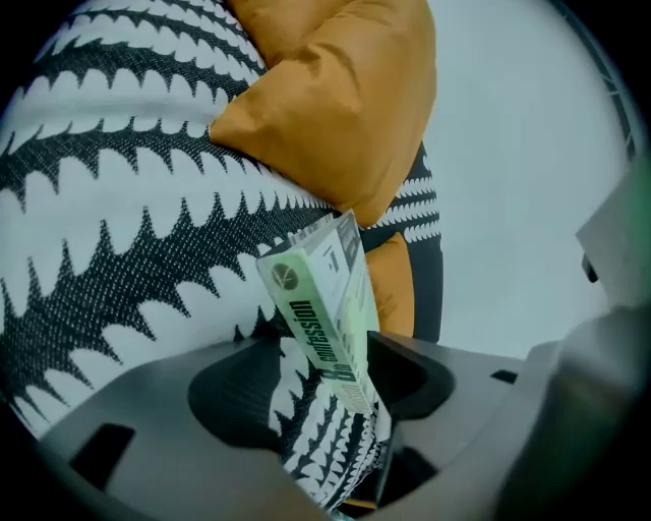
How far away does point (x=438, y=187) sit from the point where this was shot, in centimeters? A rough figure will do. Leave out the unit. 42
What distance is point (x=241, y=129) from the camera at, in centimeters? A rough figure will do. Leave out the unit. 7
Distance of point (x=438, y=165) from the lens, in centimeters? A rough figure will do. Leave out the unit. 39
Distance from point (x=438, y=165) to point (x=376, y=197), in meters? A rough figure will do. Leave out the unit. 0.36
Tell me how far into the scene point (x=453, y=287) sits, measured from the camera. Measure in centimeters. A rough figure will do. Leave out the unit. 51
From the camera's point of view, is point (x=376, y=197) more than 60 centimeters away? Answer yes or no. no
